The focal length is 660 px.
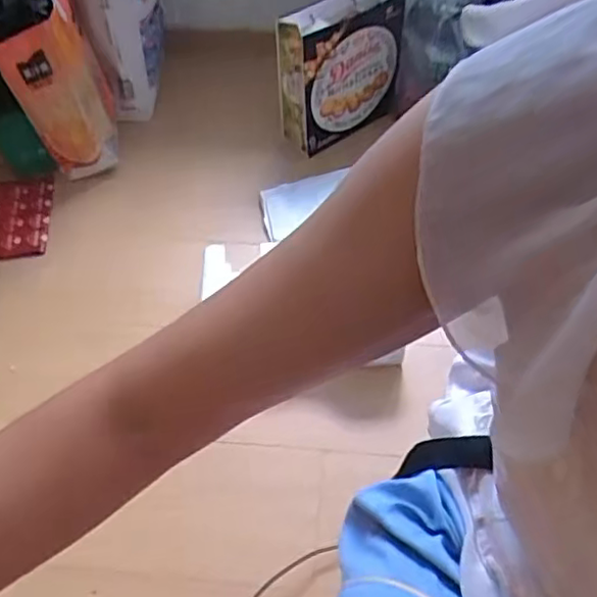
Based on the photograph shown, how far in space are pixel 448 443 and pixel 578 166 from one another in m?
0.352

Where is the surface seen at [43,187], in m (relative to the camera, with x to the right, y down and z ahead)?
(-0.516, -0.225, 1.327)

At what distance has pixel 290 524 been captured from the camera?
0.922m

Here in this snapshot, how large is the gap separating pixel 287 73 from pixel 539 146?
1071 mm

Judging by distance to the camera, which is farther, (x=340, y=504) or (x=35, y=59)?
(x=35, y=59)

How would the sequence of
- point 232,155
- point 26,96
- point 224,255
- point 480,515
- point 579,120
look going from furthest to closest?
point 232,155 → point 26,96 → point 224,255 → point 480,515 → point 579,120

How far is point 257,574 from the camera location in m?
0.907

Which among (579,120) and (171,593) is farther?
(171,593)

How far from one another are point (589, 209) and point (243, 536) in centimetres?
79.4

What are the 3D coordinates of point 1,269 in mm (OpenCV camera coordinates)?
(-549, -53, 1211)

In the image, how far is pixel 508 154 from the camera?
238mm

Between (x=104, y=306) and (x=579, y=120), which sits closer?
(x=579, y=120)

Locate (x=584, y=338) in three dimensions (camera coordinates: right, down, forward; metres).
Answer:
(0.098, 0.014, 0.226)

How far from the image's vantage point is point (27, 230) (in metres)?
1.238

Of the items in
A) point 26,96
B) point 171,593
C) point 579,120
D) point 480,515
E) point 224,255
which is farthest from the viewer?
point 26,96

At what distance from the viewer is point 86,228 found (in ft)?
4.088

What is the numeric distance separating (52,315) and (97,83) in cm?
47.4

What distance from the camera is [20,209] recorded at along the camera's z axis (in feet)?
4.203

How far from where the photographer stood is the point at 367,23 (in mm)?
1199

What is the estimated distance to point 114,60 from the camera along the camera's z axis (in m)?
1.305

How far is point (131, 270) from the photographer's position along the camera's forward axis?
4.107 ft

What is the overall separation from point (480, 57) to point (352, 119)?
1.144 metres

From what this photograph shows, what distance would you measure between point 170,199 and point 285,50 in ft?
1.191
